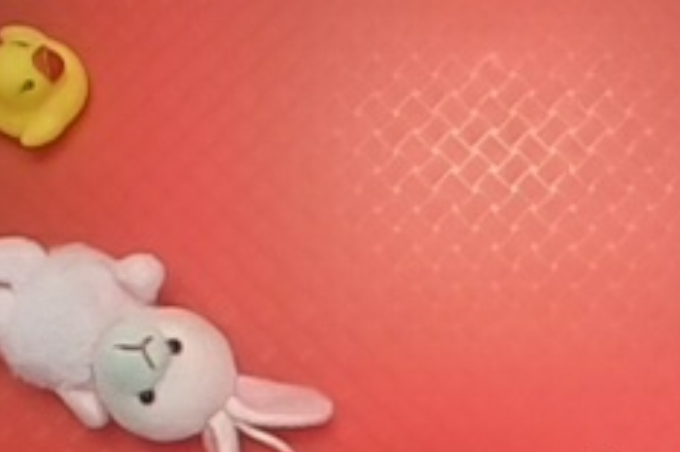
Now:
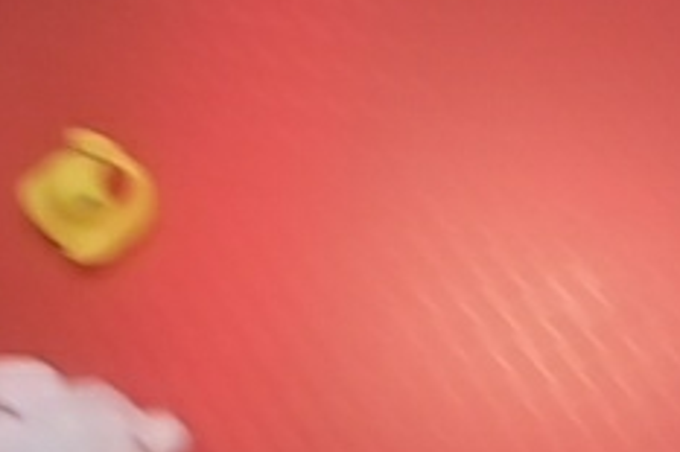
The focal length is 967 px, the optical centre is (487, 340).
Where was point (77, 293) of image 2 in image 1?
[36, 172]
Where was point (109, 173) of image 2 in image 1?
[42, 60]
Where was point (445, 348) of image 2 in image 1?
[381, 151]
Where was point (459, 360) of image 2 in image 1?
[397, 158]
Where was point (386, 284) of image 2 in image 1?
[315, 105]
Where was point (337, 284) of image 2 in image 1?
[270, 115]
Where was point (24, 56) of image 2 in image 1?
out of view
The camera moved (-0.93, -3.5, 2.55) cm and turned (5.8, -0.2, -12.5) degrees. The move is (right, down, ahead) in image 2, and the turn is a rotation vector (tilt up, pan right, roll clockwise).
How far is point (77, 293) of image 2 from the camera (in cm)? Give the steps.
Match in image 1: (36, 172)
Lens distortion: too large to triangulate
Estimated depth ~ 26.5 cm
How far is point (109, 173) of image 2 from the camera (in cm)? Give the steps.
Match in image 1: (42, 60)
Lens distortion: too large to triangulate
Estimated depth ~ 25.5 cm
